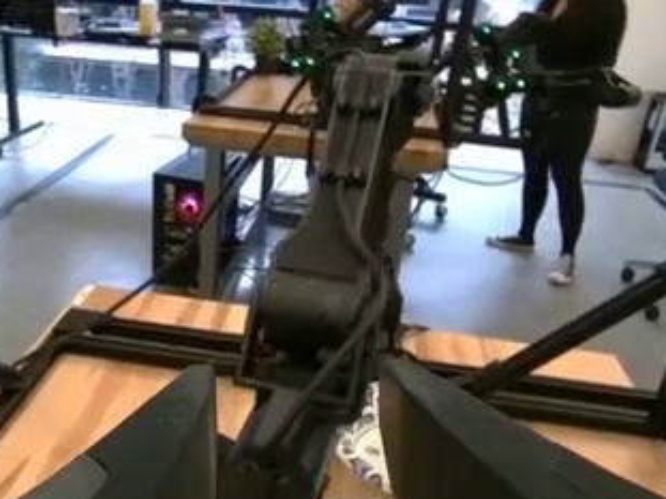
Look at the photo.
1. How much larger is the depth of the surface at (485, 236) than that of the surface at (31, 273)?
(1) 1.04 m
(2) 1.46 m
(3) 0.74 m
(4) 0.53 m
(1)
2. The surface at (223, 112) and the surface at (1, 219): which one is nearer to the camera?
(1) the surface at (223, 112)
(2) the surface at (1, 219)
(1)
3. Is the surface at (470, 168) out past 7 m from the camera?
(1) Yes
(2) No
(2)
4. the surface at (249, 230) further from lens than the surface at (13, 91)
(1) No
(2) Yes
(1)
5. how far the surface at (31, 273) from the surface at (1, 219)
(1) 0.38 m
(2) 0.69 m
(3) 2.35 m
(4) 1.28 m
(2)
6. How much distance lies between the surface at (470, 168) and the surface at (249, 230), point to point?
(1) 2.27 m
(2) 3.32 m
(1)
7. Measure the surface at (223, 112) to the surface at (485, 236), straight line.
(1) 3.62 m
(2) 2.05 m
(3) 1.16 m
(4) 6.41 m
(2)
